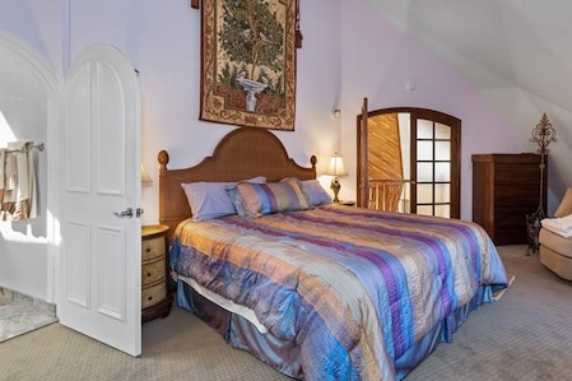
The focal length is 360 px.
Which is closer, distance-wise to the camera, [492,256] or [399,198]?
[492,256]

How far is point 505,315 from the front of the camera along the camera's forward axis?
8.94 feet

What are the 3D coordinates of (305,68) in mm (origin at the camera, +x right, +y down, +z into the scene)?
(267, -1593, 4658)

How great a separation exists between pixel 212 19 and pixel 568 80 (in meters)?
3.47

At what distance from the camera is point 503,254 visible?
4.30m

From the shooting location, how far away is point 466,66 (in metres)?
4.44

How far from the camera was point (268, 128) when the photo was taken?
13.9 feet

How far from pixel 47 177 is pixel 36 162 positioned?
0.23 m

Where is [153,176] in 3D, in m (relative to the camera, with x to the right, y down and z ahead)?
(-1.14, -0.13, 3.34)

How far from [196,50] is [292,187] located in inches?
64.1

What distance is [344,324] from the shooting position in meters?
1.67

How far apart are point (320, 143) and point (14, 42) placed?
3273mm

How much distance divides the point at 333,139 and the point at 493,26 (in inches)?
96.4

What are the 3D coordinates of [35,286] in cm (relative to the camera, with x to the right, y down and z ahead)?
(-204, 78, 328)

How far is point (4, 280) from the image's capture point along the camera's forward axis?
356cm

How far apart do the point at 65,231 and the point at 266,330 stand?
1734 millimetres

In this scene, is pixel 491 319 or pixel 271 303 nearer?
pixel 271 303

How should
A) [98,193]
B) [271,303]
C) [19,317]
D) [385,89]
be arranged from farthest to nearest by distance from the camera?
1. [385,89]
2. [19,317]
3. [98,193]
4. [271,303]

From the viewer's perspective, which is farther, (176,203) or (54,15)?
(176,203)

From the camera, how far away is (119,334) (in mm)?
2479

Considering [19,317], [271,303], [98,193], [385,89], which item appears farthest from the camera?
[385,89]

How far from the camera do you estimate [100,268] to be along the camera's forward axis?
2586 mm

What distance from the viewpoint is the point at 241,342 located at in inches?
95.2
